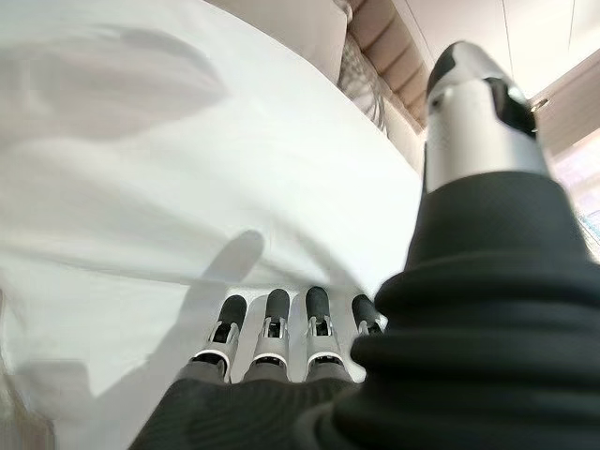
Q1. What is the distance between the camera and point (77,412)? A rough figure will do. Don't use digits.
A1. sixteen centimetres

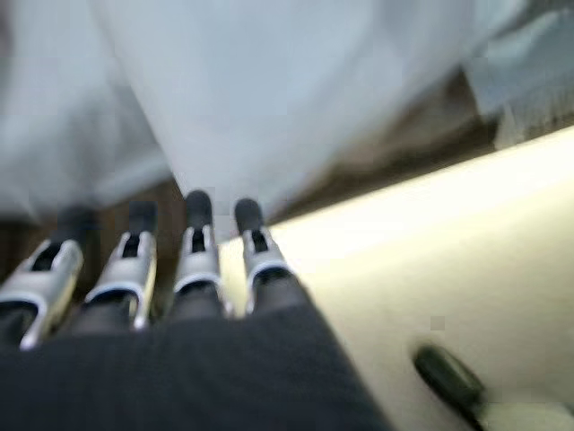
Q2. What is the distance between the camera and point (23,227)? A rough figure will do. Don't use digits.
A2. seventy-one centimetres

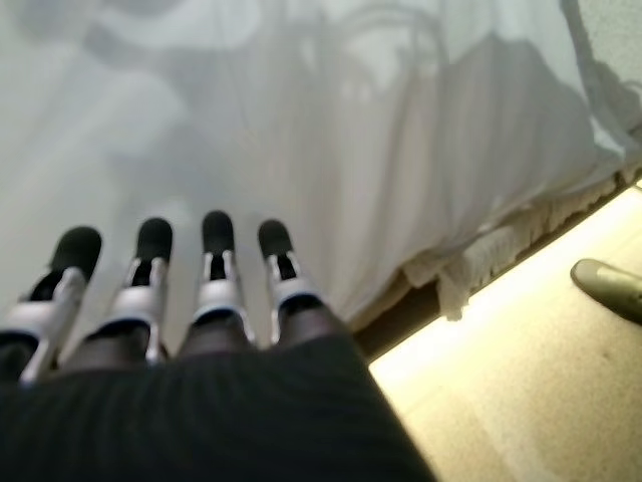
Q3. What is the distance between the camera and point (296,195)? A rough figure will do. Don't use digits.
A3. seventeen centimetres

